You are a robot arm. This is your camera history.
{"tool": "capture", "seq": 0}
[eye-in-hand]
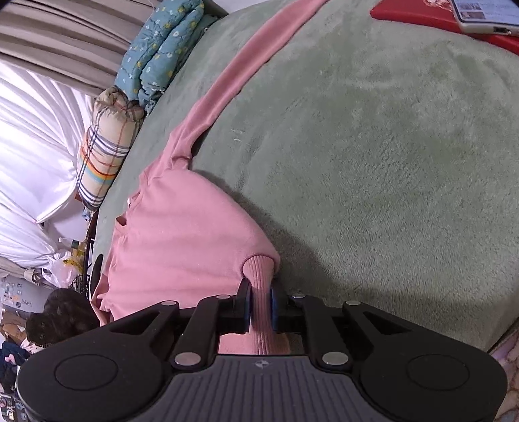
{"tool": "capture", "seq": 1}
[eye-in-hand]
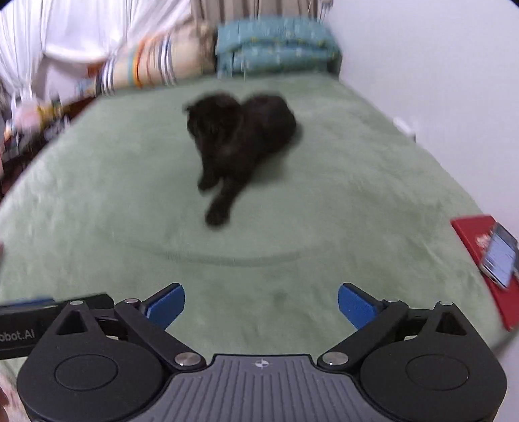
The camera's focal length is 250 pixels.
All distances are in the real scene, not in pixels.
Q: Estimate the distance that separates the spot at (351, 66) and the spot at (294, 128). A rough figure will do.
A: 754 millimetres
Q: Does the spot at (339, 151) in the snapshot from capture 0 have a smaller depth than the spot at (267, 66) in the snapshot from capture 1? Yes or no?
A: yes
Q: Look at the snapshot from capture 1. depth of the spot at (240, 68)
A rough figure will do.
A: 1192 millimetres
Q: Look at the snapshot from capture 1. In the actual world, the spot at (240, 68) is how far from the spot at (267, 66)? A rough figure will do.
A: 137 millimetres
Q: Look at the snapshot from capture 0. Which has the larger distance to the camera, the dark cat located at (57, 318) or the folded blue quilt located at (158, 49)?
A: the folded blue quilt
